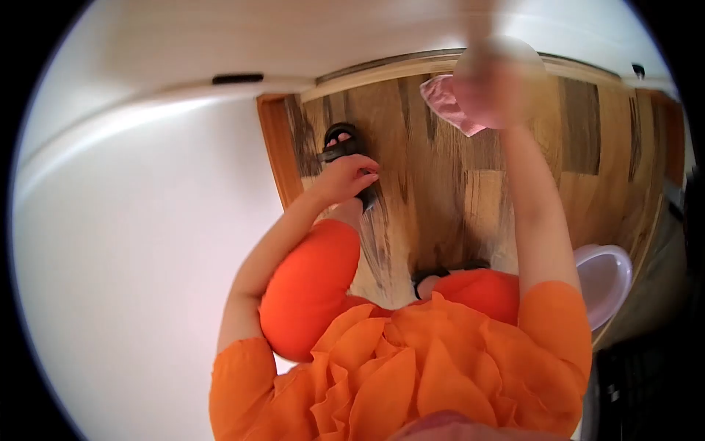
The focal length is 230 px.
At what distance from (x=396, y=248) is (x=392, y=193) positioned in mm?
166

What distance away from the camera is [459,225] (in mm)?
522

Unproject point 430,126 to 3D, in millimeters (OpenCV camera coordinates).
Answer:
(162, -216, 445)

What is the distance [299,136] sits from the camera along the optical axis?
23.50 inches

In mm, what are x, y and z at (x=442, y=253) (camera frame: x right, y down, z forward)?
(232, 76, 578)

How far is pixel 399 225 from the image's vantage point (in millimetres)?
604

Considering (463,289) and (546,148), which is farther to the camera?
(546,148)

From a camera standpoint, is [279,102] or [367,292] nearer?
[279,102]

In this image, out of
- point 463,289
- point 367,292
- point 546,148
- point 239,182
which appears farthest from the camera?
point 367,292

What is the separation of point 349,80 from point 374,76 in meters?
0.067

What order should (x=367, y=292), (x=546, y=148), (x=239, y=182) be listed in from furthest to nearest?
(x=367, y=292) > (x=239, y=182) > (x=546, y=148)

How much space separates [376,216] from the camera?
0.620 metres

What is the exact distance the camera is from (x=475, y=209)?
48.7 cm

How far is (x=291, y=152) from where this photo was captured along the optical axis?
2.023ft

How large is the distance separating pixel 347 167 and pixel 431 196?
0.271 metres

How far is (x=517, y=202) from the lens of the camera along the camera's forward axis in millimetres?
244

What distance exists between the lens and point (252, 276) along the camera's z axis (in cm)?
28.3

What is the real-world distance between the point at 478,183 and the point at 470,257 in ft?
0.675

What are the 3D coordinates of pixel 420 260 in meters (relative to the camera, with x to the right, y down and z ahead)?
(0.182, 0.102, 0.626)

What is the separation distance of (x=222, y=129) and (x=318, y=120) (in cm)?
26.0

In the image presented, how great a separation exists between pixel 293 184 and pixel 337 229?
331 mm

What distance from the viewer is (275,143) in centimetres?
56.6

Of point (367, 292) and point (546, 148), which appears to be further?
point (367, 292)
